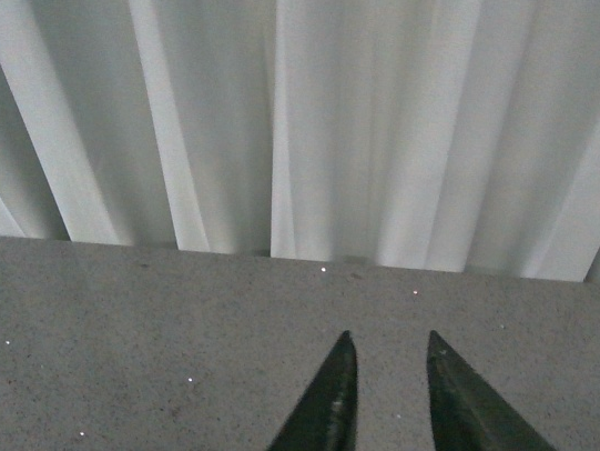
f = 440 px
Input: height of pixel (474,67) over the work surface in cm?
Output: 27 cm
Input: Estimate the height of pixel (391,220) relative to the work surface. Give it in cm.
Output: 8 cm
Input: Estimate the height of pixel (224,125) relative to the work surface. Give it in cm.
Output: 19 cm
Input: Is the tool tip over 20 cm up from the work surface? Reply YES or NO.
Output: YES
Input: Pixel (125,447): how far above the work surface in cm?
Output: 0 cm
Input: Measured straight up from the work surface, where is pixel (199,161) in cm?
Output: 15 cm
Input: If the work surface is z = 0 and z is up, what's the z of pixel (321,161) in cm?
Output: 16 cm
